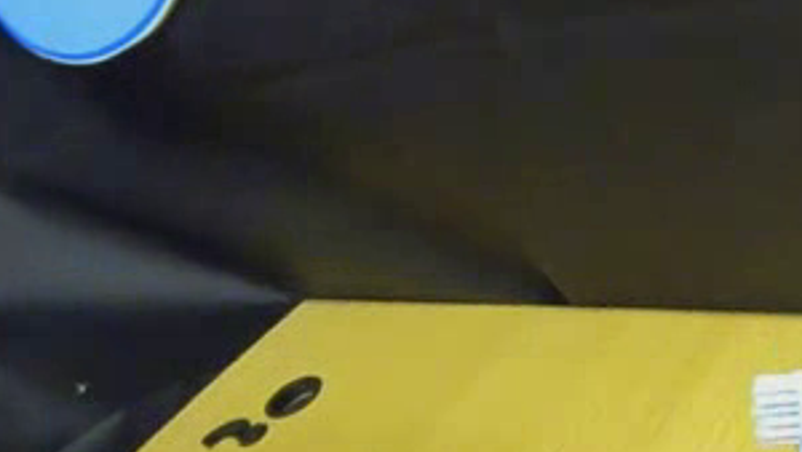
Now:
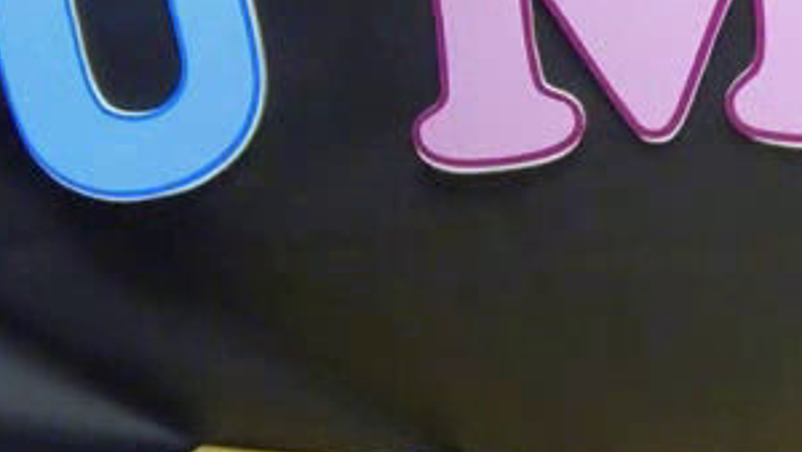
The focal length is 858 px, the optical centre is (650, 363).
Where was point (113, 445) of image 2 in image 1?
[217, 311]
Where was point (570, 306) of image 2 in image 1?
[629, 99]
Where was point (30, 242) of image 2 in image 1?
[65, 121]
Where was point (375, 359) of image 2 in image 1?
[429, 192]
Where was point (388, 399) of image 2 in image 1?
[463, 237]
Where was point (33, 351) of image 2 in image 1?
[108, 232]
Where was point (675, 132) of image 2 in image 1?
out of view
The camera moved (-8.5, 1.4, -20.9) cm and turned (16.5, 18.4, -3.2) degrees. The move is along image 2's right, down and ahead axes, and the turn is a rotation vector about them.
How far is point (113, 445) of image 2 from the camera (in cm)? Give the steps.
In image 1: (217, 311)
Lens distortion: too large to triangulate
Depth: about 82.6 cm
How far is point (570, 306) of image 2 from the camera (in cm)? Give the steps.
In image 1: (629, 99)
Lens distortion: too large to triangulate
Depth: about 63.9 cm
